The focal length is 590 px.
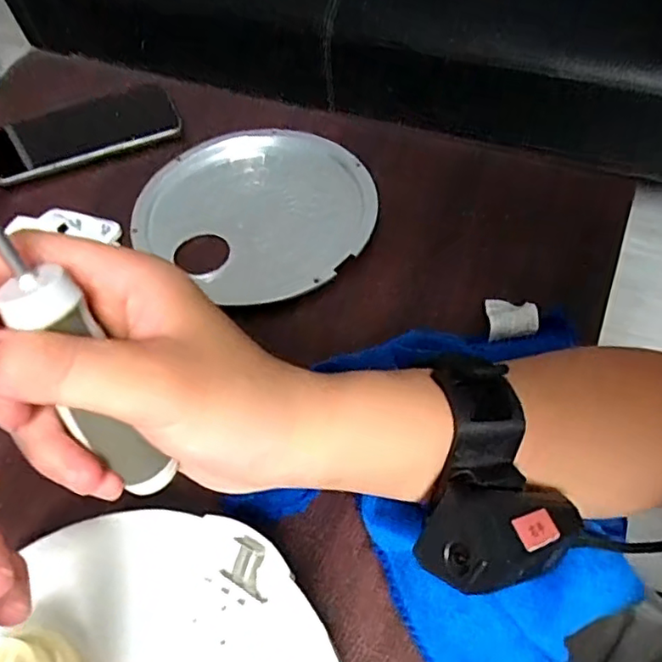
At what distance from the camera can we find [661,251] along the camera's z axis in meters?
1.289

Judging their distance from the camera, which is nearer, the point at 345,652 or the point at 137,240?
the point at 345,652

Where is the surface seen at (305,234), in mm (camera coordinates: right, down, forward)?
(-19, -72, 442)

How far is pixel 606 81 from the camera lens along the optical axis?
101.5 centimetres

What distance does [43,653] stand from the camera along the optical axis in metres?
0.256

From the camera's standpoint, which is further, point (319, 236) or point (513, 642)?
point (319, 236)

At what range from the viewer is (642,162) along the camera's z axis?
3.892 ft

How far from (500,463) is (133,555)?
0.602 feet

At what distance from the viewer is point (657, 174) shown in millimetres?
1207

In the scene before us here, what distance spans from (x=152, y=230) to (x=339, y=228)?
0.138 metres

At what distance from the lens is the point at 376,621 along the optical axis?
29.6 centimetres

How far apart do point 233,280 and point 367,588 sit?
221 millimetres

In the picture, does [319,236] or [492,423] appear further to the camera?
[319,236]

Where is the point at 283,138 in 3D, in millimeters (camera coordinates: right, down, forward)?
(-40, -163, 502)

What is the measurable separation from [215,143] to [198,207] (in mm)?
74

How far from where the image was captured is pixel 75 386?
0.528 feet

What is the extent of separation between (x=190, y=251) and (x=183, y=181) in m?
0.069

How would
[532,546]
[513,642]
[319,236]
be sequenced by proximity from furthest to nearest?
[319,236] > [513,642] > [532,546]

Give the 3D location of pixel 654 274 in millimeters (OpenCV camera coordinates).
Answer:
(710, -124, 1299)

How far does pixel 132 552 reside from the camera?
294mm

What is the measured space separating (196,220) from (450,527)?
318mm

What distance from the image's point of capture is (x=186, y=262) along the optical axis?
0.436 metres

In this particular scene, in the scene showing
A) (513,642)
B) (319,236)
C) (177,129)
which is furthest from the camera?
(177,129)
